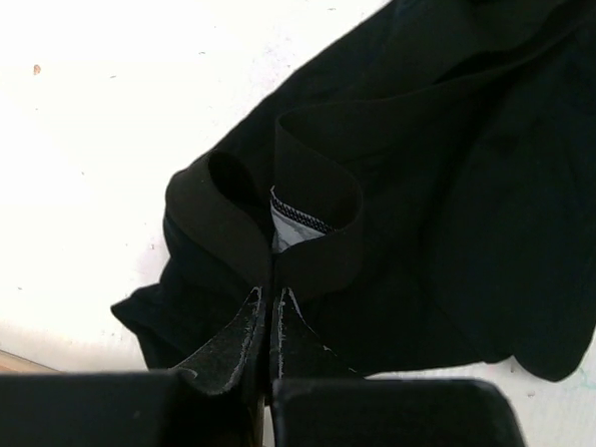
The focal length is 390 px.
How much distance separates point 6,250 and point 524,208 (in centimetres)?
28.1

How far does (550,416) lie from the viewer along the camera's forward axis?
7.61 inches

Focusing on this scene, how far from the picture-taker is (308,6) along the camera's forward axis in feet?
0.70

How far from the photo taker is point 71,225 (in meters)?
0.22

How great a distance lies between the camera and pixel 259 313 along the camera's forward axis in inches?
4.49

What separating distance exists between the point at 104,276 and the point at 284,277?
0.12 m

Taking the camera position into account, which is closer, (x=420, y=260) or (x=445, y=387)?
(x=445, y=387)

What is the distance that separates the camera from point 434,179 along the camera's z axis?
0.647 feet

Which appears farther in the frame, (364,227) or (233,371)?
(364,227)

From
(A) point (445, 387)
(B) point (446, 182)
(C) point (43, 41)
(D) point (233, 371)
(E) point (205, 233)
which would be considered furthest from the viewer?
(C) point (43, 41)

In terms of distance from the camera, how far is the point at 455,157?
0.641 feet

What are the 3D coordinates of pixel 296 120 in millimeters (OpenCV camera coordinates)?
(-1, -51, 193)

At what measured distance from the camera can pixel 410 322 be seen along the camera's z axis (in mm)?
189

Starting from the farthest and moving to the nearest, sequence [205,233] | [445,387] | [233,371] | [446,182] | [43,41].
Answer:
[43,41]
[446,182]
[205,233]
[233,371]
[445,387]

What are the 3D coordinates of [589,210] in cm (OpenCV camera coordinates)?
(14.3, -0.6, 19.0)

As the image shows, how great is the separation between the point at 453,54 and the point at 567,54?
2.28 inches

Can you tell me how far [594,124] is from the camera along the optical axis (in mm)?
192

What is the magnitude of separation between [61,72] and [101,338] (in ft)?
0.51

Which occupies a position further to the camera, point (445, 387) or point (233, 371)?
point (233, 371)

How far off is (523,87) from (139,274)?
219 mm

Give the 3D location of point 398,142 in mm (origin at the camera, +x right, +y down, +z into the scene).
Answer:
(50, -41, 197)

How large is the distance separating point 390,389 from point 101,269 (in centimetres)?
21.8

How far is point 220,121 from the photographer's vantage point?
0.706 ft
